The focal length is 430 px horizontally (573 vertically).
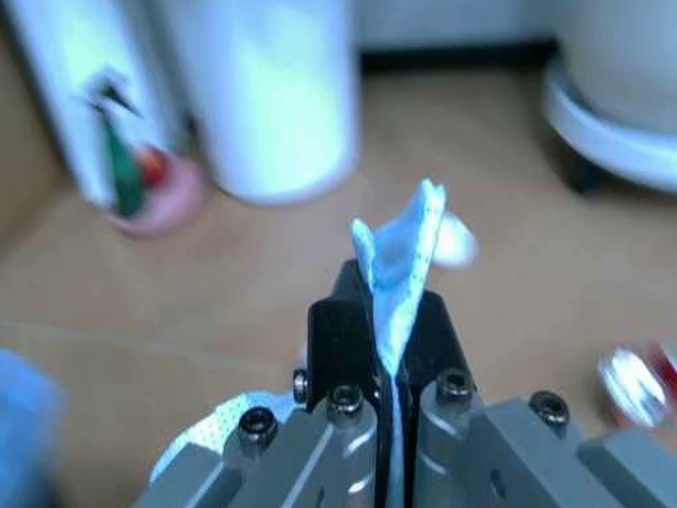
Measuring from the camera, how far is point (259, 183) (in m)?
0.882

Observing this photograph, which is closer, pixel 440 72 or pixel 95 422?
pixel 95 422

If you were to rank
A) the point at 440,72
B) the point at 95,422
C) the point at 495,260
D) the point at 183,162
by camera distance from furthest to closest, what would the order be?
the point at 440,72, the point at 183,162, the point at 495,260, the point at 95,422

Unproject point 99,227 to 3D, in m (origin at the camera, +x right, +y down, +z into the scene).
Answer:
(-0.547, -0.046, 0.950)

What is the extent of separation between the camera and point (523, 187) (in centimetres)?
83.4

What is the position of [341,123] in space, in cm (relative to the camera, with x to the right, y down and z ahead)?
(0.5, -20.0, 88.7)

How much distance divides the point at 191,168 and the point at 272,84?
0.330m

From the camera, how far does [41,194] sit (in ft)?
3.258

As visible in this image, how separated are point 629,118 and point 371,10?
69.8cm

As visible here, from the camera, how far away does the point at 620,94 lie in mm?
690

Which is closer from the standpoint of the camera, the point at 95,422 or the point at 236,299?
the point at 95,422

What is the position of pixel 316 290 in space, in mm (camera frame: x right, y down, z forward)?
(-39, 47, 732)

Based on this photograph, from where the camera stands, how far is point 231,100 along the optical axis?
0.808m

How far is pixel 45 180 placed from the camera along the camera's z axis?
39.47 inches

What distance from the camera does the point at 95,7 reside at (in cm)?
84.4

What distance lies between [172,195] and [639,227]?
0.917 meters

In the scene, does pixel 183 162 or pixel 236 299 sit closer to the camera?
pixel 236 299

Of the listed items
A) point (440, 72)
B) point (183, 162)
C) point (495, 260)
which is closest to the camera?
point (495, 260)

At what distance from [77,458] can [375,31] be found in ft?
3.403

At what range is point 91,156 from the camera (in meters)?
0.931

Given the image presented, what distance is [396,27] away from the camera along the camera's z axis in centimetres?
119.1

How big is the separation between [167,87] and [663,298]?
1.039 meters

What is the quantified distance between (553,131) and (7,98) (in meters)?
1.186
